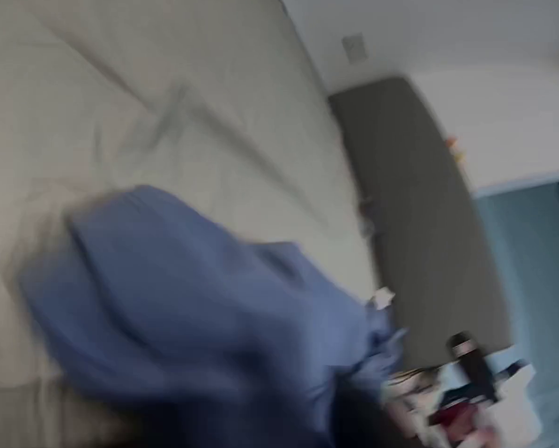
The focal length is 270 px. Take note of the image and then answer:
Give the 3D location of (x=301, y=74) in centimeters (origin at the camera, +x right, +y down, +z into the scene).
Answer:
(6.8, -46.9, 75.7)

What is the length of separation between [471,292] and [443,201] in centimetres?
37.6

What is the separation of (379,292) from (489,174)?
78.3 cm

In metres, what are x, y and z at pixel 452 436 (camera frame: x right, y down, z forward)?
(0.274, 0.322, 0.264)

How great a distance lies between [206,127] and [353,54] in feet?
4.83

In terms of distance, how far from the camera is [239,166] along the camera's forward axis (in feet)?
0.68

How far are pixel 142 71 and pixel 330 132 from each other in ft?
2.88

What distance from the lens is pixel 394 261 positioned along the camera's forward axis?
0.96 metres

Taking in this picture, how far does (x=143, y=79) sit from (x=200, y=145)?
56 millimetres

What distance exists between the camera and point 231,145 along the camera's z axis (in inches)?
7.93

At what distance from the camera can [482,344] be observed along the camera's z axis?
2.297 feet

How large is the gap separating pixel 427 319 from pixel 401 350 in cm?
14.7

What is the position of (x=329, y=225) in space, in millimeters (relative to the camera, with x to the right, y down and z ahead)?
(87, 3, 463)

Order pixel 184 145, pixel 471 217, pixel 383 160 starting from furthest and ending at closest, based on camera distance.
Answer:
pixel 383 160 → pixel 471 217 → pixel 184 145

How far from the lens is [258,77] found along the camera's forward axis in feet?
1.04

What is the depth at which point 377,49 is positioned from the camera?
3.994ft

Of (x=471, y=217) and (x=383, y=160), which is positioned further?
(x=383, y=160)

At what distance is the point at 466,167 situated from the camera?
1.01 meters

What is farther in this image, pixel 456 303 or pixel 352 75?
pixel 352 75

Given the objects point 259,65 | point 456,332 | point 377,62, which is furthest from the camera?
point 377,62

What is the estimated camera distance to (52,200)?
2.62 inches

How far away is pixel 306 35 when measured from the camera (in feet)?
3.82
